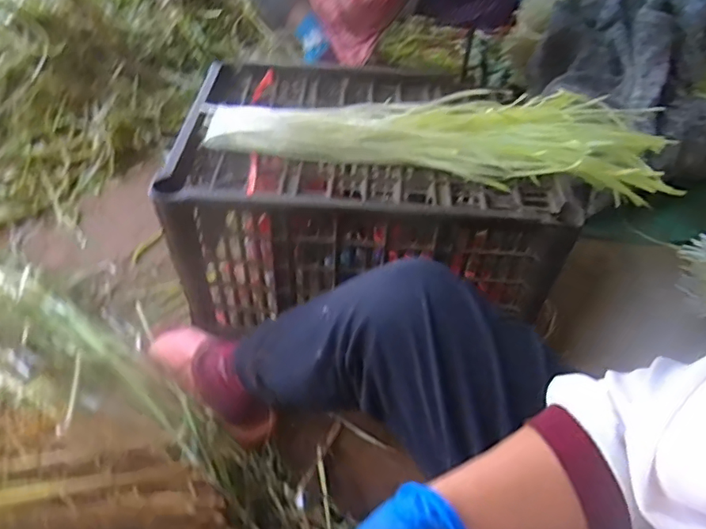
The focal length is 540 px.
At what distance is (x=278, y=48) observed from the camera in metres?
1.421

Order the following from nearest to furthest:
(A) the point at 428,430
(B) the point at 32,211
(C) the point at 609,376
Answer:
(C) the point at 609,376, (A) the point at 428,430, (B) the point at 32,211

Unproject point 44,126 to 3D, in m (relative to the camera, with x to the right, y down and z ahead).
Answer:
(-0.611, -0.275, 1.049)

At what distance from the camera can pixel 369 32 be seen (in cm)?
103.5

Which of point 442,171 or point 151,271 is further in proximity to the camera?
point 151,271

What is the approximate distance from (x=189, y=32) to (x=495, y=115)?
972 millimetres

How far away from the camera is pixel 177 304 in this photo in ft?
2.851

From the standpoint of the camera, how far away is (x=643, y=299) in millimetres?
882

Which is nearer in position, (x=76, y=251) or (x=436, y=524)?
(x=436, y=524)

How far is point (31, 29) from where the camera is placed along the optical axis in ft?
3.379

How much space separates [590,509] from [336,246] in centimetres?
39.8

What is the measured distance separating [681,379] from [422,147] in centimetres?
42.9

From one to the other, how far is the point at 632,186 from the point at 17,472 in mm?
719

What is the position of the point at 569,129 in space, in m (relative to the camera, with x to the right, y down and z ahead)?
(0.280, -0.176, 0.707)

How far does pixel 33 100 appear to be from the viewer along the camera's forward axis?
3.430ft

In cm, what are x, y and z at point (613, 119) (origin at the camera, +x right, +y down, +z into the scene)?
(35.7, -19.9, 74.9)

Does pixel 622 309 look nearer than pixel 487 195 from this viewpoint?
No

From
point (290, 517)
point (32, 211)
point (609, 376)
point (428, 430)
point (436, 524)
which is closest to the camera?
point (436, 524)

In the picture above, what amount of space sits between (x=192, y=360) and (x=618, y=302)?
67.2 centimetres

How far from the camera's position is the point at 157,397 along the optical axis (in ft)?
2.143

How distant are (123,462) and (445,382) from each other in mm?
307

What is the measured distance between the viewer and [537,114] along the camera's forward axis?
0.723 metres

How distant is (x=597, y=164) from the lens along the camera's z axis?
66.3 centimetres
